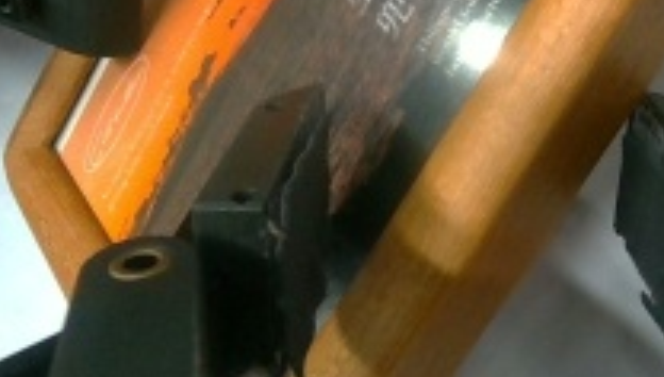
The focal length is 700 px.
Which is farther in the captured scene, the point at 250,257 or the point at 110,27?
the point at 110,27

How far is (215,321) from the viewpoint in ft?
0.236

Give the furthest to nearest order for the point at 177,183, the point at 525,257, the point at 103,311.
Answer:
the point at 177,183, the point at 525,257, the point at 103,311

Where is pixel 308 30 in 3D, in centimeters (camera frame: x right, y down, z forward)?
(-0.4, -2.8, 12.2)

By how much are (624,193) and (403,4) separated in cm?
3.9

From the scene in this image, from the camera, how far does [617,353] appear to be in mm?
112

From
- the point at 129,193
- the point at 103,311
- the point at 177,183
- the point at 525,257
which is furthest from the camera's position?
the point at 129,193

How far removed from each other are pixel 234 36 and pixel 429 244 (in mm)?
73

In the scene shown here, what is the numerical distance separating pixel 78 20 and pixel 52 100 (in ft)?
0.099

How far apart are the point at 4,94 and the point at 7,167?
6.4 cm

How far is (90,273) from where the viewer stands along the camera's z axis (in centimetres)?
7.0

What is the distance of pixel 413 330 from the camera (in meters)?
0.082

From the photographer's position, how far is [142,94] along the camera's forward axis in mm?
152

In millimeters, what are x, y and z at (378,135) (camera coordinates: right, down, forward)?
(6, -7, 93)

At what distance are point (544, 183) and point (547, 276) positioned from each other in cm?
4.8

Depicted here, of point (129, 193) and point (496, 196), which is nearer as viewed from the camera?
point (496, 196)

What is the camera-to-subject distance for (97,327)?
63 millimetres

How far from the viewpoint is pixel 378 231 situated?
0.090 m

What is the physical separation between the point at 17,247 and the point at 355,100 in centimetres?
13.0

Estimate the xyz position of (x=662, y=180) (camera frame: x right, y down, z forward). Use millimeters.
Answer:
(39, -1, 79)

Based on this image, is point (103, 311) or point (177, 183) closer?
point (103, 311)

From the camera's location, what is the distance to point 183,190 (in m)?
0.127

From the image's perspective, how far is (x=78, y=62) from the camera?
16.6cm
